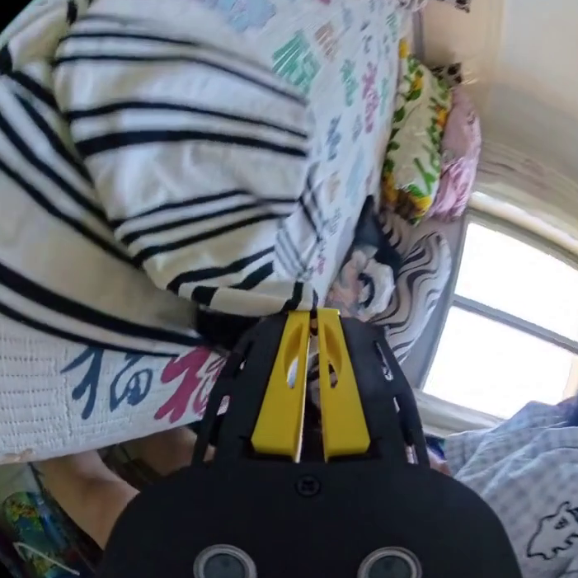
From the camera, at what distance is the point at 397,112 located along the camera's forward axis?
0.893 metres

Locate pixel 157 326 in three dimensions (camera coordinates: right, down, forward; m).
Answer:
(-0.137, 0.037, 0.220)

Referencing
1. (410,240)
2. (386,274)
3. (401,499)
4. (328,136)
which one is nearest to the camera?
(401,499)

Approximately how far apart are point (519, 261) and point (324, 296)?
6.111ft

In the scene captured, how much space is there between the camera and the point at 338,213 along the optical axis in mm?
587

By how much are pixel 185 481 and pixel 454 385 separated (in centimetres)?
187.4

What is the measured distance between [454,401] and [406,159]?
5.318 feet

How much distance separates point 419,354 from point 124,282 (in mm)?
1661

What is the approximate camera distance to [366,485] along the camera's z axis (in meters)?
0.041

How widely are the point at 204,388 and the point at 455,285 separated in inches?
66.47

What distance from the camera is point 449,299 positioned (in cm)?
137.1

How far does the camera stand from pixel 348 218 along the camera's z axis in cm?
69.3

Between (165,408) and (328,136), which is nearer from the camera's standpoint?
(165,408)

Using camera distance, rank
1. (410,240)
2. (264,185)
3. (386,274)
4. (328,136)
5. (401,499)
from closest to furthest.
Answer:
1. (401,499)
2. (264,185)
3. (328,136)
4. (386,274)
5. (410,240)

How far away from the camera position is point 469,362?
4.273 feet

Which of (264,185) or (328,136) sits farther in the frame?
(328,136)

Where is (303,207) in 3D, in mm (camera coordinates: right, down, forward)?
(23, -147, 404)

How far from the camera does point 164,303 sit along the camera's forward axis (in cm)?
22.1

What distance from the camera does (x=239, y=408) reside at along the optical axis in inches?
2.74

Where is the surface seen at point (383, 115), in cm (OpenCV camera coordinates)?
(35.4, -70.2, 73.0)

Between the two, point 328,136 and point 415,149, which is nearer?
point 328,136

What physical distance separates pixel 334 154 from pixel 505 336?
5.957 ft

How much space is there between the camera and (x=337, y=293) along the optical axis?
2.531 feet
